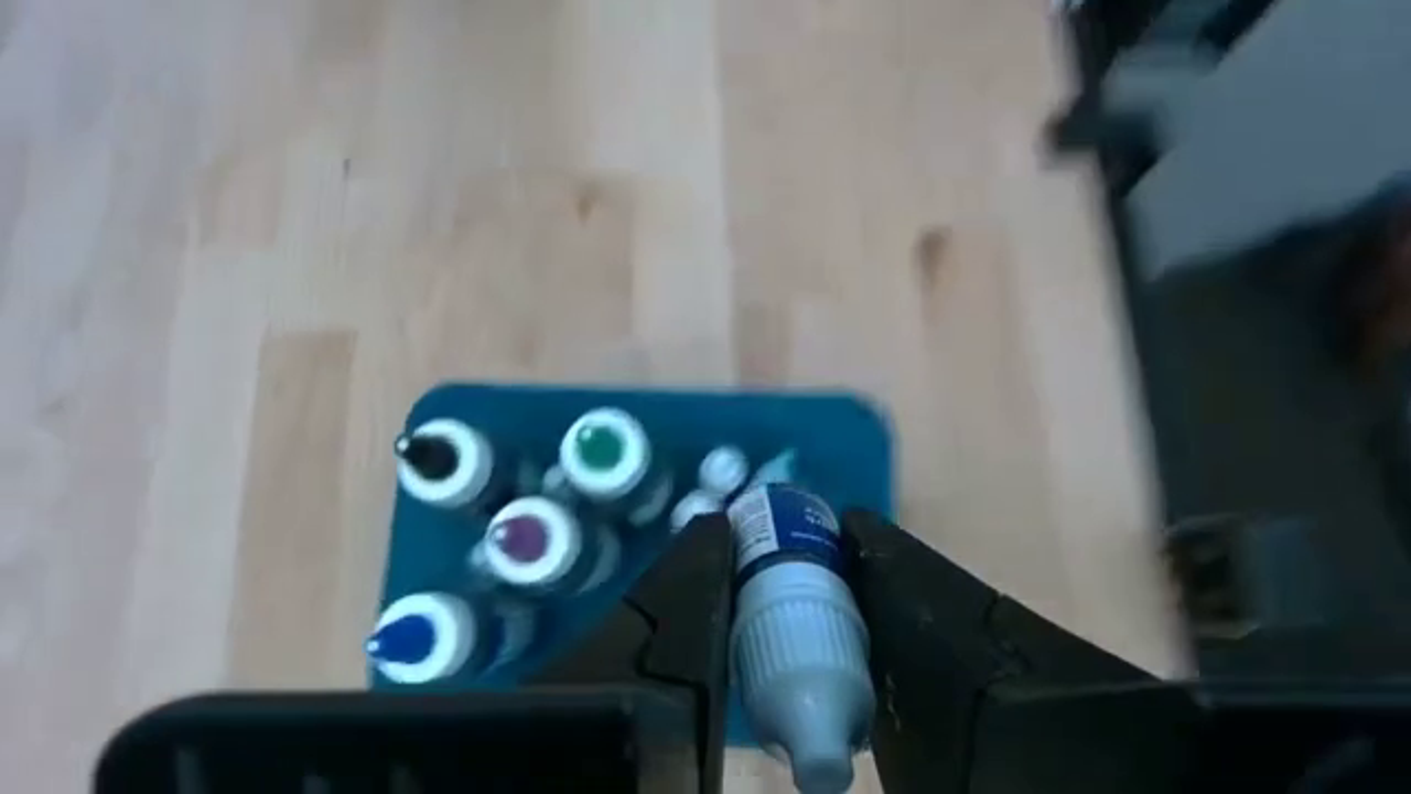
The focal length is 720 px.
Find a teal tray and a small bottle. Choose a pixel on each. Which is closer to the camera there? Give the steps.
Teal tray: at (525, 422), depth ≈ 29.0 cm
Small bottle: at (614, 473), depth ≈ 23.8 cm
Compare the depths: 23.8 < 29.0
Answer: small bottle
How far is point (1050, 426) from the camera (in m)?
0.316
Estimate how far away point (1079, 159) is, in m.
0.347
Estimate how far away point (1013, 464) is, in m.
0.312
